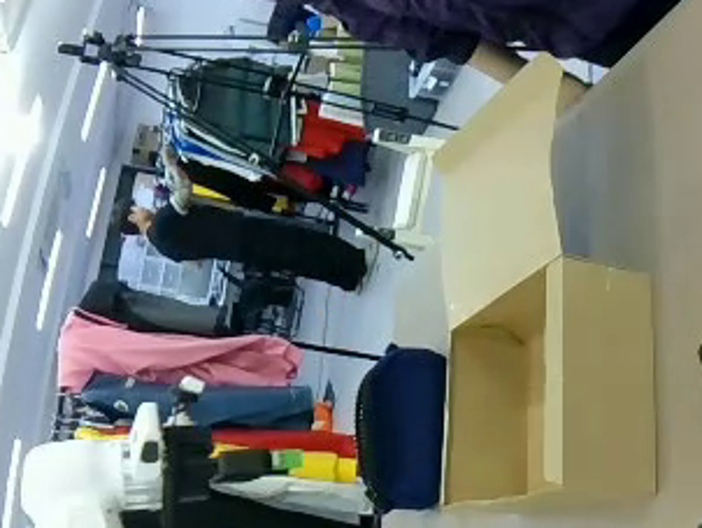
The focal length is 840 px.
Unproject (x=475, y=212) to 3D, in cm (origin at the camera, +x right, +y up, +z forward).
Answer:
(12.2, 5.1, 82.9)

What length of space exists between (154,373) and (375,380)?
4.412 feet

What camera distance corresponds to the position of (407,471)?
1.067 m

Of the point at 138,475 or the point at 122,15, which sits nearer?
the point at 138,475

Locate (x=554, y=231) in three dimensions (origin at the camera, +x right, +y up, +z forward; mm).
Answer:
(163, 27, 668)

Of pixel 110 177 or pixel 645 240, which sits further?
pixel 110 177

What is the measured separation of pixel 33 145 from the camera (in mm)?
5714

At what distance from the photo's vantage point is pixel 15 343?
233.39 inches

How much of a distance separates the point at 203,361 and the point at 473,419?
162.9 cm

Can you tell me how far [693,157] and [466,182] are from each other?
0.278 m

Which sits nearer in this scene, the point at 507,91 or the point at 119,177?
the point at 507,91

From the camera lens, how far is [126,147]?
5741mm

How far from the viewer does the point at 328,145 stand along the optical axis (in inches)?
195.78

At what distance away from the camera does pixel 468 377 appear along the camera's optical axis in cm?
83.9

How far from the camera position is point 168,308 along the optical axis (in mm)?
2469

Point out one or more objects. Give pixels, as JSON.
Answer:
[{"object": "box", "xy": [547, 373]}]

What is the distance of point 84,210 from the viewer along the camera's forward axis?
5744 millimetres

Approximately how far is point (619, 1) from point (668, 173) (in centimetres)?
22.9
